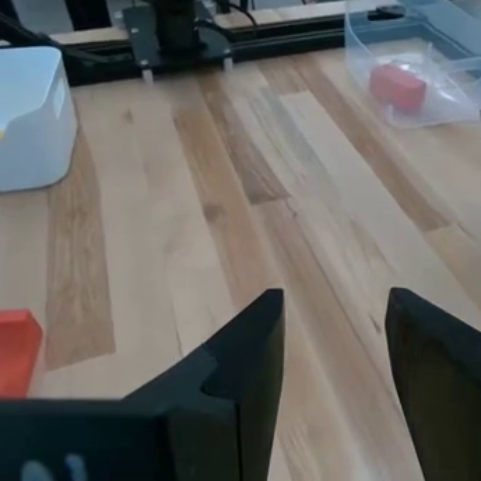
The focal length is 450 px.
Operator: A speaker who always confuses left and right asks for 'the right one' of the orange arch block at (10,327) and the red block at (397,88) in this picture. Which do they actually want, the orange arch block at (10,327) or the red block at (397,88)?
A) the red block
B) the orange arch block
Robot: B
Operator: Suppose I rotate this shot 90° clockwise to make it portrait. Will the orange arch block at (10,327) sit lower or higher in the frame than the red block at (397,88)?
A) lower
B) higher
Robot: B
